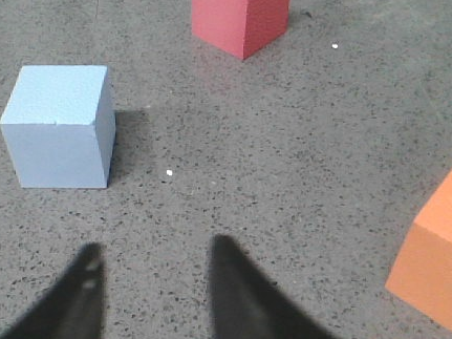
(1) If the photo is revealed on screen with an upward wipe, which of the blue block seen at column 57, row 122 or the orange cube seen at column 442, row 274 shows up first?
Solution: The orange cube.
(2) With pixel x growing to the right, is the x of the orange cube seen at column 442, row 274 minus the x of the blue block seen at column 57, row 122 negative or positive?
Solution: Positive.
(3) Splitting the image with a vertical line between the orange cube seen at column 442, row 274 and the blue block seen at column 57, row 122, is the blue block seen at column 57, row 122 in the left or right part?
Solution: Left.
